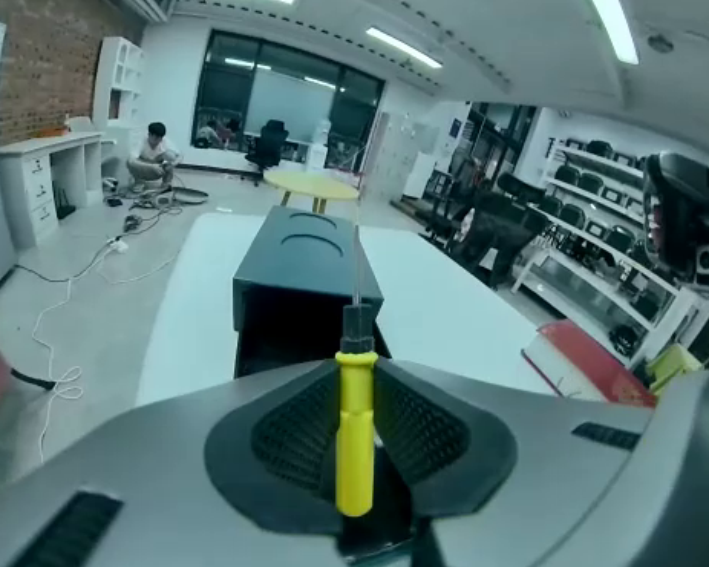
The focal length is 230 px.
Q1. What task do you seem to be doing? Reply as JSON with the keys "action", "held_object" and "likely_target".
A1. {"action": "moving a held tool, perhaps to put it in or take it out of a box", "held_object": "screwdriver-like tool with a yellow handle", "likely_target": "dark grey open box on the white table"}

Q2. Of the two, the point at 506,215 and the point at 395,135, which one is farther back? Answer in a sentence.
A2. Of the point at 506,215 and the point at 395,135, the camera is farther from the point at 395,135.

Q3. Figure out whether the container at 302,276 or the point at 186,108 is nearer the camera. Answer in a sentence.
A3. Of the two, the point at 186,108 and the container at 302,276, the one nearest the camera is the container at 302,276.

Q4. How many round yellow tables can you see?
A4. One

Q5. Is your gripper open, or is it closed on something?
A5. Closed on a yellow-handled tool

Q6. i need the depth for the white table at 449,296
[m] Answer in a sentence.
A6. In this image, the depth of the white table at 449,296 is roughly 0.44 m.

